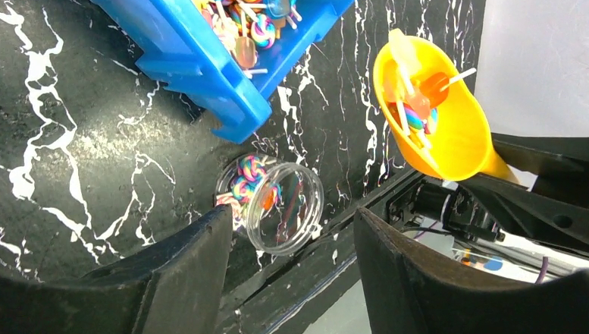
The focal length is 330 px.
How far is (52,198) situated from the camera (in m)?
0.214

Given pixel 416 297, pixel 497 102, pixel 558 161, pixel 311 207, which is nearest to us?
pixel 416 297

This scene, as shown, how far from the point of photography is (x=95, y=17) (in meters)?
0.206

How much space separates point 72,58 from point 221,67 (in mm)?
118

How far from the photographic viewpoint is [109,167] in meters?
0.234

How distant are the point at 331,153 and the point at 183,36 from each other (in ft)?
0.931

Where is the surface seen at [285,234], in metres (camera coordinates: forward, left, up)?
(0.384, 0.011, -0.079)

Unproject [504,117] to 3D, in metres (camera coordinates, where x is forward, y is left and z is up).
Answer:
(0.709, -0.460, 0.109)

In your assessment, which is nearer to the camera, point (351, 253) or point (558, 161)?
point (558, 161)

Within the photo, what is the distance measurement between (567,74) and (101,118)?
752mm

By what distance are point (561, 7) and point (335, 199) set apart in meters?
0.542

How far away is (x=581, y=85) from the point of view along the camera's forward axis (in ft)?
1.938

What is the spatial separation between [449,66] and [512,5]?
59.3 cm

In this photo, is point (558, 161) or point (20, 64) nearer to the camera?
point (20, 64)

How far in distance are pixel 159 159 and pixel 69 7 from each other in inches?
4.44

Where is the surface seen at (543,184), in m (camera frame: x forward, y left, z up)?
(0.238, -0.185, -0.013)

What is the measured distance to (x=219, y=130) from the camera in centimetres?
24.8

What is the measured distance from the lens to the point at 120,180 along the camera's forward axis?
0.790 feet

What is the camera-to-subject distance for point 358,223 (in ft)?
0.436

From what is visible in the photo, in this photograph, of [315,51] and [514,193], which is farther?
[315,51]

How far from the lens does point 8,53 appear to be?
183mm

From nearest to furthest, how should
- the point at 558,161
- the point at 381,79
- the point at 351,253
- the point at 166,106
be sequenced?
the point at 381,79 → the point at 558,161 → the point at 166,106 → the point at 351,253

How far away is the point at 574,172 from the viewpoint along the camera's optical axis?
21.4cm
